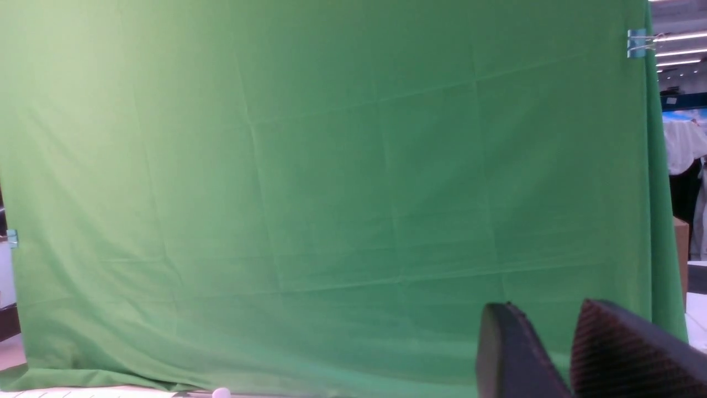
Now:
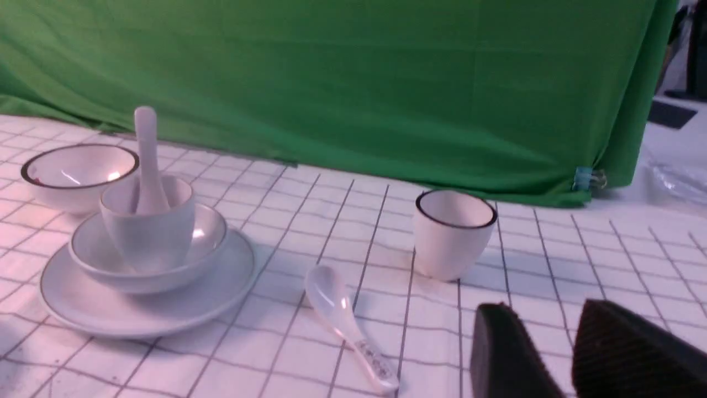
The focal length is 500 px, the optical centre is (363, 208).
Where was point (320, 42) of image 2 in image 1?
[362, 285]
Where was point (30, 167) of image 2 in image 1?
out of view
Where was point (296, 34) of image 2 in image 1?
[341, 282]
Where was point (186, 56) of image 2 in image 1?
[249, 313]
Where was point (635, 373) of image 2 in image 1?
on the gripper
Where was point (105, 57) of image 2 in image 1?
[181, 324]
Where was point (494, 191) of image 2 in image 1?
out of view
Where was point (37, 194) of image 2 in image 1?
out of view
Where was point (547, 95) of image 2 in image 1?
[579, 302]
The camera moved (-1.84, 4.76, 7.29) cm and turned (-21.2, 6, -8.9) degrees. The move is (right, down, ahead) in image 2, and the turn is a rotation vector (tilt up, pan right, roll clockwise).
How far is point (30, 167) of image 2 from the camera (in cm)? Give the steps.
Same point in image 1: out of view, so can't triangulate
Depth by eye ≈ 52.5 cm
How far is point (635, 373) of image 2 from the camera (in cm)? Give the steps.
Same point in image 1: it moves with the camera, so can't triangulate
Depth by eye ≈ 9.4 cm
